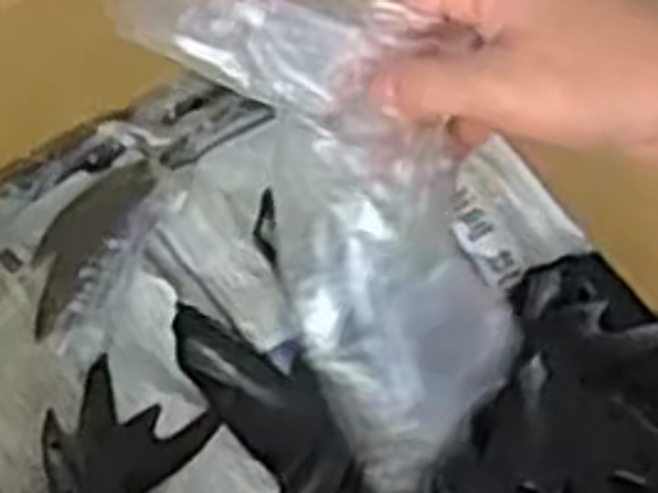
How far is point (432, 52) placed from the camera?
0.487 meters

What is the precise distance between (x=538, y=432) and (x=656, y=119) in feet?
0.657

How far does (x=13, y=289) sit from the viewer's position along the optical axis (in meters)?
0.672

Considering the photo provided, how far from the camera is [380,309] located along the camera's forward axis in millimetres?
498

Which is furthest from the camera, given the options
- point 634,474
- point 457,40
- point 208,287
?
point 208,287

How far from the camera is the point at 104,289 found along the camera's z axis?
0.651m

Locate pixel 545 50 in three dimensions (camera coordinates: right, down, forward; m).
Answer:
(0.066, -0.060, 0.451)

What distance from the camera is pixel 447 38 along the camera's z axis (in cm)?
48.6

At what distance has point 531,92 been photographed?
459 mm

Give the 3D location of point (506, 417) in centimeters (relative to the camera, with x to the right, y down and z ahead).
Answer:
(7.5, 7.2, 62.0)

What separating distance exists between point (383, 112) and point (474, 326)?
0.286ft

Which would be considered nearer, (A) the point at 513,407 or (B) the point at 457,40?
(B) the point at 457,40

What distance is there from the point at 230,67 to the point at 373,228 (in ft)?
0.240

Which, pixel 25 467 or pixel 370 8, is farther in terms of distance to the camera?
pixel 25 467

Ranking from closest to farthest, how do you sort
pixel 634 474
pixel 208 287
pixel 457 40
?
pixel 457 40 → pixel 634 474 → pixel 208 287

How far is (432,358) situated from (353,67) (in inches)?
4.28

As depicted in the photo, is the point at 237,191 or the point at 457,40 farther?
the point at 237,191

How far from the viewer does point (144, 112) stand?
71.6 centimetres

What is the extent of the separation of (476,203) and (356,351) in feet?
0.766

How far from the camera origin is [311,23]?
47.8 centimetres

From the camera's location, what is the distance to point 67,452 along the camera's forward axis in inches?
24.20

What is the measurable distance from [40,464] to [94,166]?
0.154m

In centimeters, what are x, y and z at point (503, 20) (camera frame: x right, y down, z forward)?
(5.6, -7.2, 46.8)
